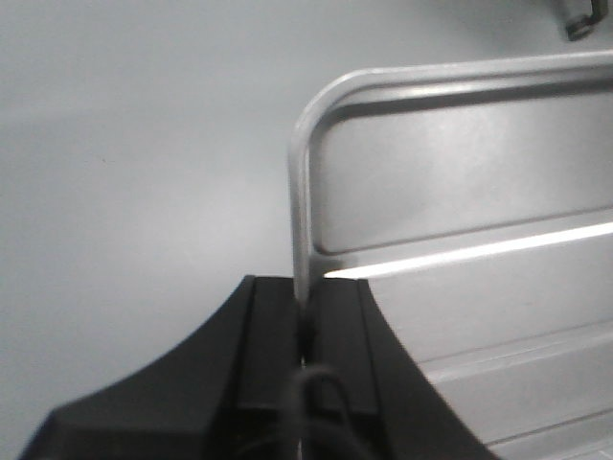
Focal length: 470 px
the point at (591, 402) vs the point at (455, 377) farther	point at (591, 402)
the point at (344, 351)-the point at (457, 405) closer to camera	point at (344, 351)
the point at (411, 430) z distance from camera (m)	0.066
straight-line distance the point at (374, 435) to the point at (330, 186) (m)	0.073
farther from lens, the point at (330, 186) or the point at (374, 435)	point at (330, 186)
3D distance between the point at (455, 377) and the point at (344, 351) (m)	0.085
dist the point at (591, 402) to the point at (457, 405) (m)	0.061
